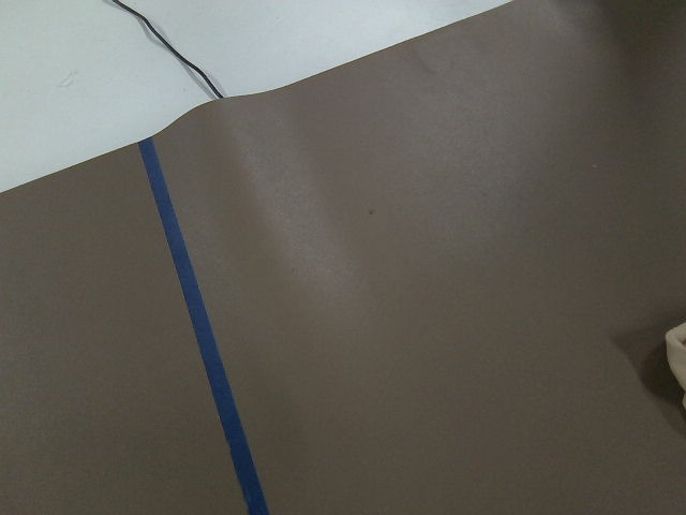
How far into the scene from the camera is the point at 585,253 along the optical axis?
0.292 m

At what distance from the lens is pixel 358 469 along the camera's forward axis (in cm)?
25.8

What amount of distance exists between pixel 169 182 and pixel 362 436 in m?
0.203

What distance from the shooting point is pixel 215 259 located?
308 millimetres

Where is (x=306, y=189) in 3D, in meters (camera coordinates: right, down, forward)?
(-0.024, -0.046, 0.322)

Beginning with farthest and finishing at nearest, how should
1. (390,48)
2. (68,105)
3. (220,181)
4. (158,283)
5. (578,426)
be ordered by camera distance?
(68,105)
(390,48)
(220,181)
(158,283)
(578,426)

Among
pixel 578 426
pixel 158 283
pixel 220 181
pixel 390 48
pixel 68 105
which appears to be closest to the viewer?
pixel 578 426

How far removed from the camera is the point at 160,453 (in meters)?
0.268

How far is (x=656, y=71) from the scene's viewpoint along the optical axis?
1.102ft

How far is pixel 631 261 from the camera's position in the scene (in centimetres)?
28.8

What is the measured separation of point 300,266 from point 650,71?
0.888 ft

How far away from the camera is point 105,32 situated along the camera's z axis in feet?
1.732

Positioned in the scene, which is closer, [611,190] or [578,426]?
[578,426]

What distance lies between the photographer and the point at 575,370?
0.268 meters

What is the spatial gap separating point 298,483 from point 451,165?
0.209m

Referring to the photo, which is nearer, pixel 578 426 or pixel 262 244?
pixel 578 426

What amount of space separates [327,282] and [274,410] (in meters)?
0.078

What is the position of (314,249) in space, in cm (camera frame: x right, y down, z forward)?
(-1.8, -0.7, 30.6)

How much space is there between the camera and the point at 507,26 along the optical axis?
0.359 meters

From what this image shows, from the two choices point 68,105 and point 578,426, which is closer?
point 578,426

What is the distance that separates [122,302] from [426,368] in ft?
0.606

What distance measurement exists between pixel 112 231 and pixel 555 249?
276mm

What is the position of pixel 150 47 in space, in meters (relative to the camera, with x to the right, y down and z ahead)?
(-0.200, -0.220, 0.516)
